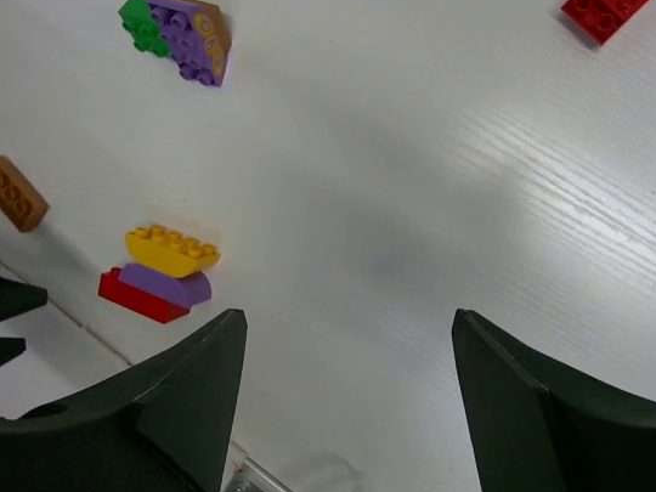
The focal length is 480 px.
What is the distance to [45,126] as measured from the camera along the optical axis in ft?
1.354

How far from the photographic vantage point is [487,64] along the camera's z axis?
0.949 feet

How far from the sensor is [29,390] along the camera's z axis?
45.3cm

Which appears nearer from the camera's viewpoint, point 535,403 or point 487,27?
point 535,403

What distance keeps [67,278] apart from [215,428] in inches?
14.48

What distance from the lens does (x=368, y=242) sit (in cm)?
33.0

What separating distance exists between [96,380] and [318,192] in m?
0.263

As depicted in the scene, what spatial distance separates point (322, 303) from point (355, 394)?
0.071 meters

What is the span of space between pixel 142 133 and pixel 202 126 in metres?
0.054

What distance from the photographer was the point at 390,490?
1.145ft

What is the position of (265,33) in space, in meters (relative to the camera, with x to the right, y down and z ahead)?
(-0.043, -0.148, 0.336)

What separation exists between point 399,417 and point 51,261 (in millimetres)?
325

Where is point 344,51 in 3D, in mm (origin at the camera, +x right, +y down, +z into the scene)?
(11, -130, 319)

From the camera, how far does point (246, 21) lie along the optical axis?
340mm

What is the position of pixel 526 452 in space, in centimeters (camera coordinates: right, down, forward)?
(3.7, 3.8, 8.6)

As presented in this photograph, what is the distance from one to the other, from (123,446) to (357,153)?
274 mm

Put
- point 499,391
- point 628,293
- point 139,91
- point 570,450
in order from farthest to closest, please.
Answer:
point 139,91
point 628,293
point 499,391
point 570,450

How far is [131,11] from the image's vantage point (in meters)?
0.325

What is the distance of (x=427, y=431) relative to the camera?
33.3 cm

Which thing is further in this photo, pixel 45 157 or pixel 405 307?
pixel 45 157

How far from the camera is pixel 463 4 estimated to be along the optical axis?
0.290m

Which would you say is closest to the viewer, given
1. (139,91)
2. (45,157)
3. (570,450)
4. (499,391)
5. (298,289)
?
(570,450)

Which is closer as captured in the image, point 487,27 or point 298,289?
point 487,27
